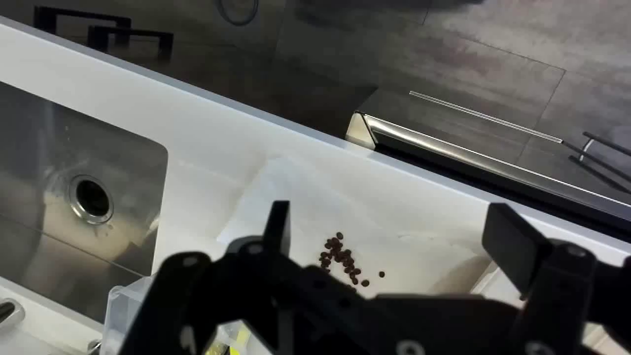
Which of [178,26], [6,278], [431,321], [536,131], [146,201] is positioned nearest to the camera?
[431,321]

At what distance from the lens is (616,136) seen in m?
1.074

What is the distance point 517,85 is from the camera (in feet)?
3.609

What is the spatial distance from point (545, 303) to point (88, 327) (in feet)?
2.946

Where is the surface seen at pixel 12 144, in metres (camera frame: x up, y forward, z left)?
(0.077, 0.817, 0.690)

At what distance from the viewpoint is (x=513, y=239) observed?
136mm

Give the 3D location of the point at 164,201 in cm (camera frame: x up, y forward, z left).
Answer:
(-3.5, 55.0, 23.3)

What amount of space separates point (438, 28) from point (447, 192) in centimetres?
84.5

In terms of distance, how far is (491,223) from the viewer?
0.154 metres

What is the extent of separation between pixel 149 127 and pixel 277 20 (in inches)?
32.93

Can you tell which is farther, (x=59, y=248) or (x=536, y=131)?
(x=536, y=131)

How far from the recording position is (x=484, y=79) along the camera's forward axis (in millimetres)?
1117

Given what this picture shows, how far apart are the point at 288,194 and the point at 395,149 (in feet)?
0.519

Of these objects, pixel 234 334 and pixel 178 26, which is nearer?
pixel 234 334

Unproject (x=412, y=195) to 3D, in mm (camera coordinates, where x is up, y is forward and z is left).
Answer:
(-21, 452, -118)

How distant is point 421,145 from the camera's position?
0.488 m

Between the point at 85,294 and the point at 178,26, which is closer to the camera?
the point at 85,294

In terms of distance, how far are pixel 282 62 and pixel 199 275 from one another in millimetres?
1225

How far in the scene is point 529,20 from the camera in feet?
3.417

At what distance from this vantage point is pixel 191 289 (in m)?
0.095

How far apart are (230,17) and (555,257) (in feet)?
4.325

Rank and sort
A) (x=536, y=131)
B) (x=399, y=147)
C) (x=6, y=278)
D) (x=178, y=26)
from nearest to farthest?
(x=399, y=147)
(x=6, y=278)
(x=536, y=131)
(x=178, y=26)

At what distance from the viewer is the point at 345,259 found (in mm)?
500
